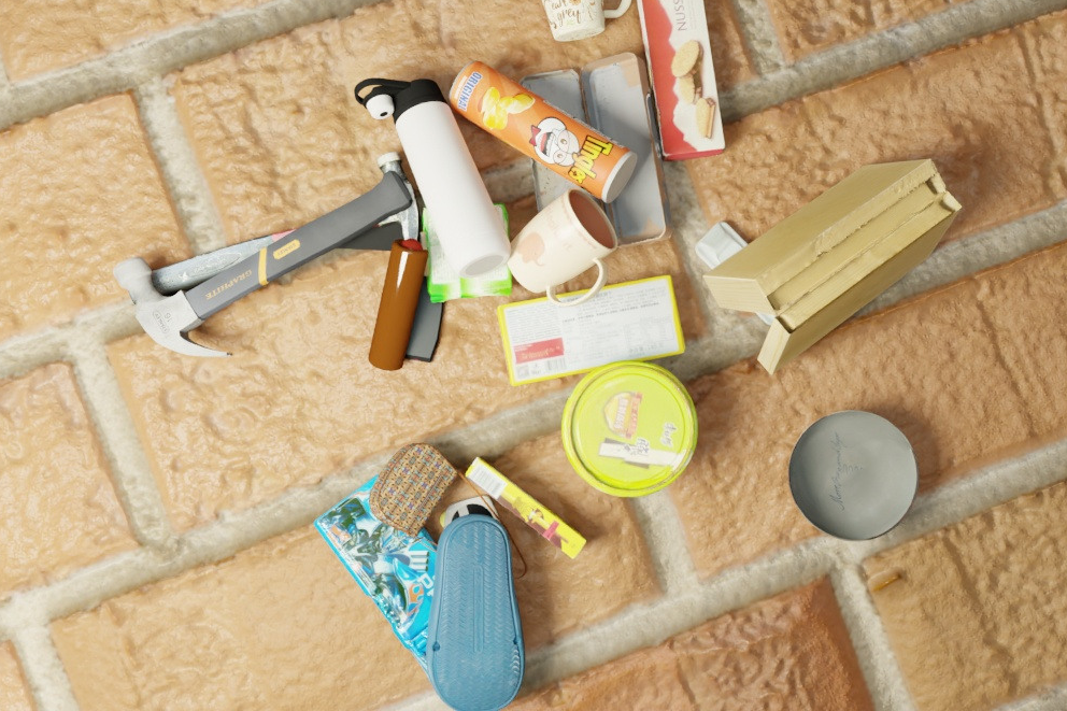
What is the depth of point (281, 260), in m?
1.043
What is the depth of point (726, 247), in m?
1.133
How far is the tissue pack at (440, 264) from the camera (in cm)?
110.3
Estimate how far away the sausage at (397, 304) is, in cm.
107.6
